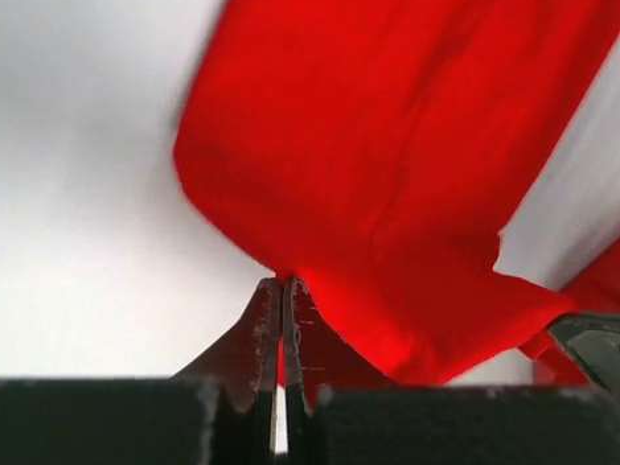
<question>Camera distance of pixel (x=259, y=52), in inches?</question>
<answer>7.4 inches</answer>
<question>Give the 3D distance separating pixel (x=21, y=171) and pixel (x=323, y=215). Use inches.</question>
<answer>4.9 inches</answer>
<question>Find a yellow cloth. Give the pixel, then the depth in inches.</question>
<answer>Not in view</answer>
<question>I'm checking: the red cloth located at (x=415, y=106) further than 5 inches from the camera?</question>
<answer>Yes</answer>
